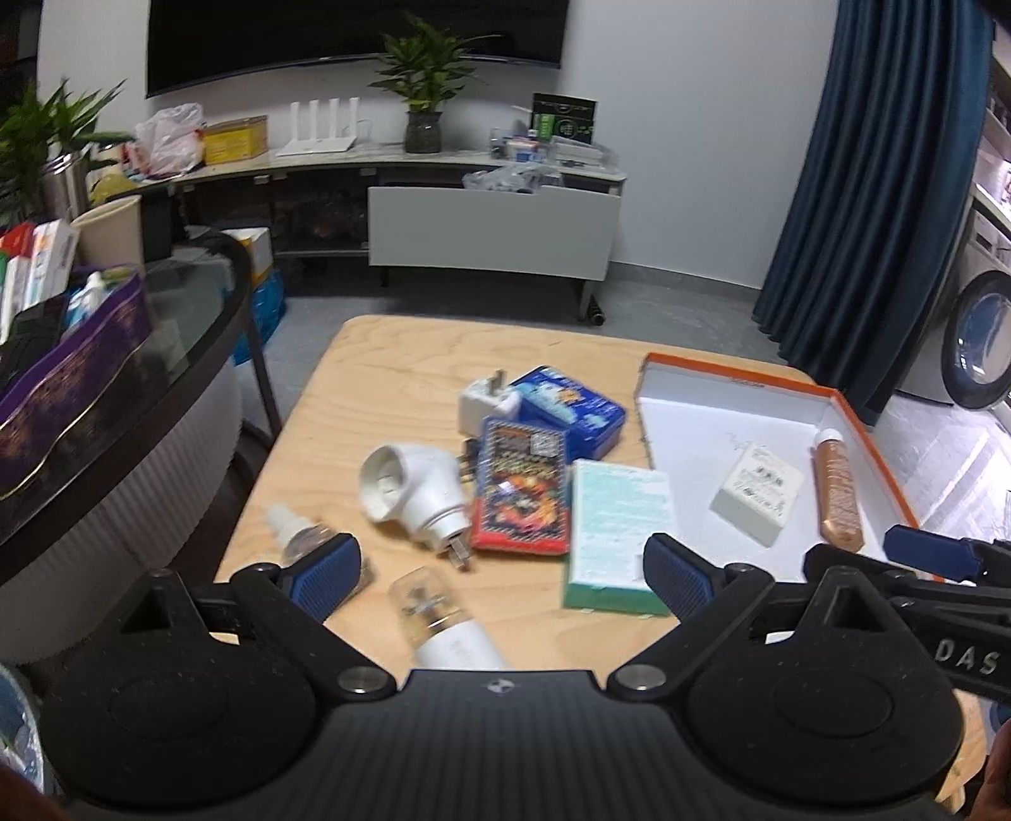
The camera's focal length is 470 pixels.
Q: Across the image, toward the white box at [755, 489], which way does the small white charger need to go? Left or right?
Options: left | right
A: right
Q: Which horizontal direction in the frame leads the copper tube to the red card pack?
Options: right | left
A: left
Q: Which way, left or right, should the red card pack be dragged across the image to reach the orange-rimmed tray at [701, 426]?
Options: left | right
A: right
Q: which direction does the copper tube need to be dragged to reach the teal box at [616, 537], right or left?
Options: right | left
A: left
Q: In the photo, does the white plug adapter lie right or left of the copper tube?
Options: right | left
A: left
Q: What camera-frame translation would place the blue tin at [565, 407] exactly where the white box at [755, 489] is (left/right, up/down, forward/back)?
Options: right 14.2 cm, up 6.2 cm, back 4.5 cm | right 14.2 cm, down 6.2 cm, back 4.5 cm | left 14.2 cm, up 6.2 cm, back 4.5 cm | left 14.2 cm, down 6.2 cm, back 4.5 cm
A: right 14.2 cm, down 6.2 cm, back 4.5 cm
